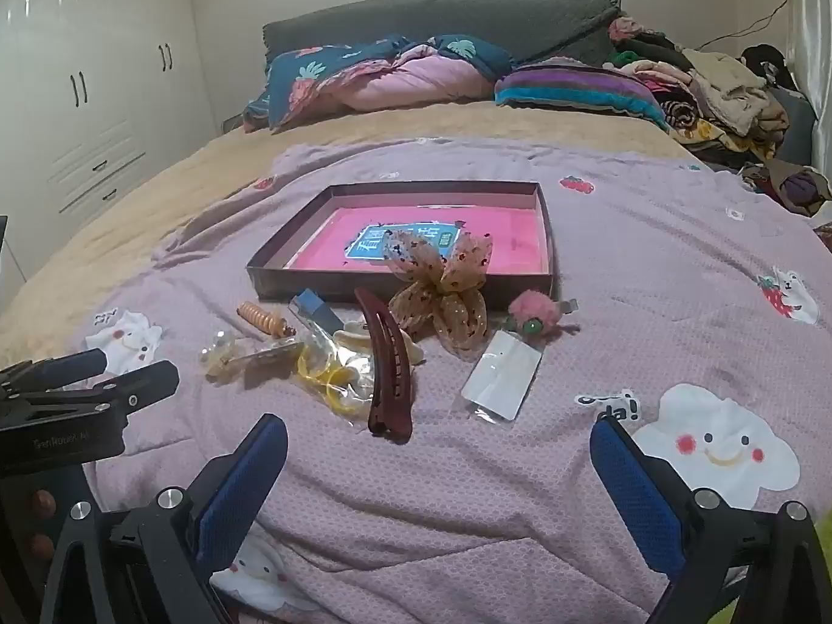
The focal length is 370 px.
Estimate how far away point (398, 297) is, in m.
0.301
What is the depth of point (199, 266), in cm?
44.7
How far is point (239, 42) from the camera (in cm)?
187.0
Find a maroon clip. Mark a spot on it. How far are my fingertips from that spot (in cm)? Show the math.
Where the fingertips would meet: at (442, 419), depth ≈ 12.9 cm
Maroon clip: at (389, 417), depth ≈ 23.6 cm
Ahead = object depth − fingertip depth = 23.6 − 12.9 = 10.7 cm
Right of the fingertips ≈ -3.3 cm
Down from the fingertips ≈ 2.9 cm
Straight-line distance = √(ahead² + right² + down²) = √(10.7² + (-3.3)² + 2.9²) = 11.6 cm
